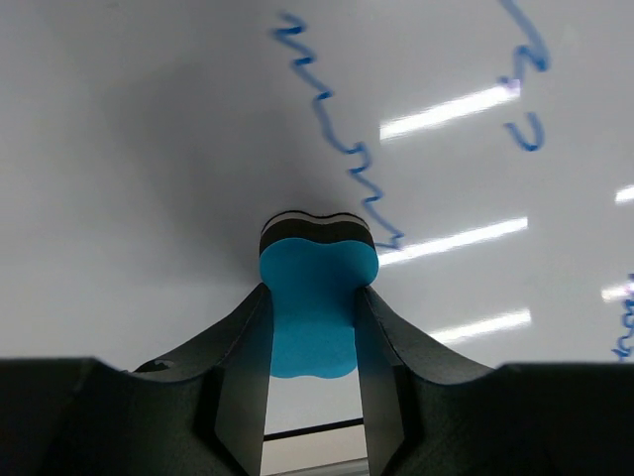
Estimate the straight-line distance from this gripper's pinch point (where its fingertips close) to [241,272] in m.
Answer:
0.030

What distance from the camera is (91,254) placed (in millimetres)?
151

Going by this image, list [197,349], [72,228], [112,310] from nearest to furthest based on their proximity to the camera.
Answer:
1. [197,349]
2. [72,228]
3. [112,310]

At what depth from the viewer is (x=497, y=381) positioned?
0.119ft

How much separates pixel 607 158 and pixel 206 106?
0.430 feet

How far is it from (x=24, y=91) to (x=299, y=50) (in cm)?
8.4

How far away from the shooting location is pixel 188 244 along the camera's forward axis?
14.7 cm

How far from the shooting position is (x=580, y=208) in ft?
0.457

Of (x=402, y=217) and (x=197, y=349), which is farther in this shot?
(x=402, y=217)

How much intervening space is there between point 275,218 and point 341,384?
0.105m

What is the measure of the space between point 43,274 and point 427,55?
16.5 cm

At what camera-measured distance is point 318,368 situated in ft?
0.505

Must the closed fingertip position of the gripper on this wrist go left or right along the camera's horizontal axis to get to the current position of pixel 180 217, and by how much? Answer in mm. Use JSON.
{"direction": "left", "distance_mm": 48}

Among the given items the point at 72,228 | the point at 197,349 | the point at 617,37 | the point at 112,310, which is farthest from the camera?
the point at 112,310

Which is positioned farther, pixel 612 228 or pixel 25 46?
pixel 612 228

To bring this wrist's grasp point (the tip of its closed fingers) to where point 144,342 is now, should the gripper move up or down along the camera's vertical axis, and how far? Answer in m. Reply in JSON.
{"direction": "down", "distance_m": 0.029}

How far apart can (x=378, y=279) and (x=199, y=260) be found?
2.81 inches

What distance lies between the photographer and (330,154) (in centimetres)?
12.5

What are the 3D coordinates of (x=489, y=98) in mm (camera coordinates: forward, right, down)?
(116, 51, -44)

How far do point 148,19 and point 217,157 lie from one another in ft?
0.135

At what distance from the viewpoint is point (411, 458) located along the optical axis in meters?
0.066

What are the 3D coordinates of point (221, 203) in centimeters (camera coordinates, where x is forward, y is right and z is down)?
(13.5, -3.4, -1.4)

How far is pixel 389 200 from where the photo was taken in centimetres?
13.6

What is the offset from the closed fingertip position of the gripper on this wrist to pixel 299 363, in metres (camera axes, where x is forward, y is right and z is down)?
(0.002, -0.006, 0.029)

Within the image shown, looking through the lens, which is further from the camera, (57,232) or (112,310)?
(112,310)

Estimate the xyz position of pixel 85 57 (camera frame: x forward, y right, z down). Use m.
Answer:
(0.108, -0.066, -0.053)

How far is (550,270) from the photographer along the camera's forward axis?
0.513 ft
